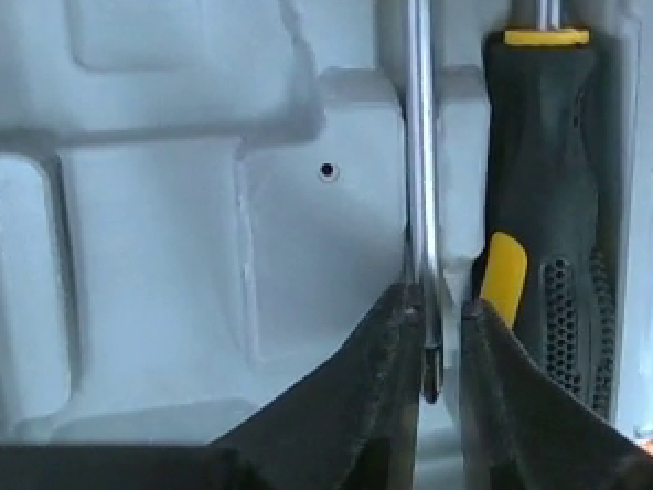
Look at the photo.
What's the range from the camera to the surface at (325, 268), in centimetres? Around 16 centimetres.
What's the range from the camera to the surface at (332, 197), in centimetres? Around 15 centimetres.
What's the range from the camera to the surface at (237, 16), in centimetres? Around 14 centimetres.
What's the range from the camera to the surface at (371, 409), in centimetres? Around 9 centimetres.
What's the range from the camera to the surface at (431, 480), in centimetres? Around 17 centimetres.
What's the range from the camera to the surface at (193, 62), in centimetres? Around 15 centimetres.
